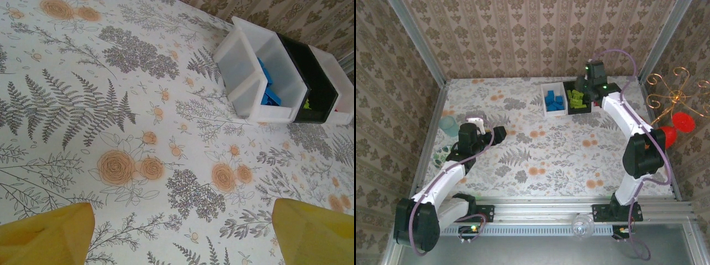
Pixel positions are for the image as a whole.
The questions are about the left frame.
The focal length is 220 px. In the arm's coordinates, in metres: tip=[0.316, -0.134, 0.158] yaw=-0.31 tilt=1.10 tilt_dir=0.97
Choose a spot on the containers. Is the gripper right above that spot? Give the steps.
Containers: at (243, 83)
Going straight down, the gripper lands at: (109, 243)
Error right in the picture ~ 0.167 m
Error up in the picture ~ 0.236 m
Picture right, in the arm's axes = (cos(yaw), sin(yaw)) = (cos(-0.31), sin(-0.31)) = (0.952, -0.305)
Picture up, in the arm's axes = (-sin(yaw), cos(yaw)) = (0.305, 0.952)
Move = error right * picture right + error up * picture up = 0.167 * (0.952, -0.305) + 0.236 * (0.305, 0.952) = (0.231, 0.174) m
New position = tip + move = (0.316, -0.134) + (0.231, 0.174) = (0.547, 0.040) m
Length of the move = sqrt(0.231**2 + 0.174**2) = 0.289 m
Lined up (within 0.02 m)? 0.289 >= 0.02, so no
